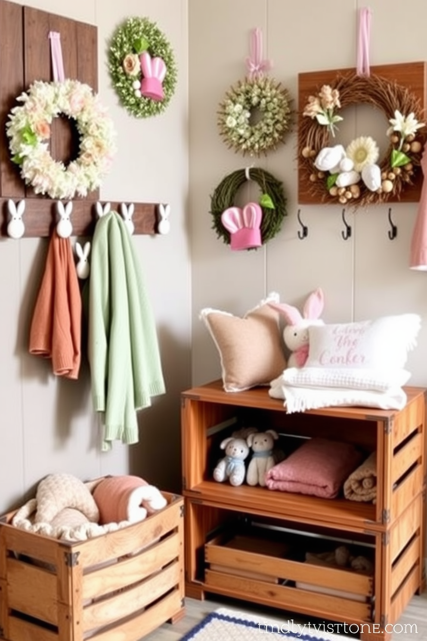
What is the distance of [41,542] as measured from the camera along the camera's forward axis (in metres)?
2.39

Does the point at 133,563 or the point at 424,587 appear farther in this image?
the point at 424,587

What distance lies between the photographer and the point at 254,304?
327cm

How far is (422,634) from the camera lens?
2684 millimetres

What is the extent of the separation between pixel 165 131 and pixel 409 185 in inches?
36.9

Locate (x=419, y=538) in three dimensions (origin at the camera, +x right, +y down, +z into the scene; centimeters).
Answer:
(72, 76, 299)

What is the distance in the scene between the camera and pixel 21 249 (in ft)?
8.45

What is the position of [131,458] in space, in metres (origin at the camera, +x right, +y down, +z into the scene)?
(-0.30, 0.50, 3.11)

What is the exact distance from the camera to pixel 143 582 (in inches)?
101

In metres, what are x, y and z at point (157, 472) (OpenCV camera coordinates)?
(-0.21, 0.58, 3.25)

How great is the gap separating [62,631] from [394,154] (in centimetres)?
179

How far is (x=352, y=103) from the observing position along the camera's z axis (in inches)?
116

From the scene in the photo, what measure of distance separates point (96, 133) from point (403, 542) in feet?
5.39

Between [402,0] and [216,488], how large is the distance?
1768mm

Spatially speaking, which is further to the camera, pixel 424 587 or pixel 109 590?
pixel 424 587

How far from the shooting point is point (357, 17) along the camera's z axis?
2.96 meters

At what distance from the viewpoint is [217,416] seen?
124 inches

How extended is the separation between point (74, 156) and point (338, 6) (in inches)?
42.9

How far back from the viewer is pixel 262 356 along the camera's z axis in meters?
2.94

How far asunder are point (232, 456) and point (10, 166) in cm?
123

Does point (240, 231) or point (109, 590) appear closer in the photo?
point (109, 590)
